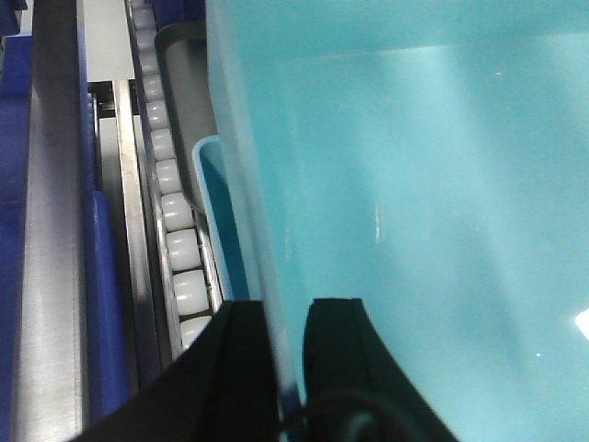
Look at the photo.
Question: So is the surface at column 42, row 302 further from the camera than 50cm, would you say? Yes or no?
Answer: no

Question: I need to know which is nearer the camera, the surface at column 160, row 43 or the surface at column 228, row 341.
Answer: The surface at column 228, row 341 is nearer the lens.

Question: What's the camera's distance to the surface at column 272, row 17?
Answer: Estimated at 18.7cm.

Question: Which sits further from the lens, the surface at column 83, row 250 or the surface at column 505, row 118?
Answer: The surface at column 83, row 250 is more distant.

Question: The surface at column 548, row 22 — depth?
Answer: I'd estimate 23.5cm.

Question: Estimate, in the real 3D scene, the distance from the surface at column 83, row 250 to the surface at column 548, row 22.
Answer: I'd say 31.2cm.

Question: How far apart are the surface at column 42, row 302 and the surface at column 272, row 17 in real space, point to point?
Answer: Best guess: 22.3cm.

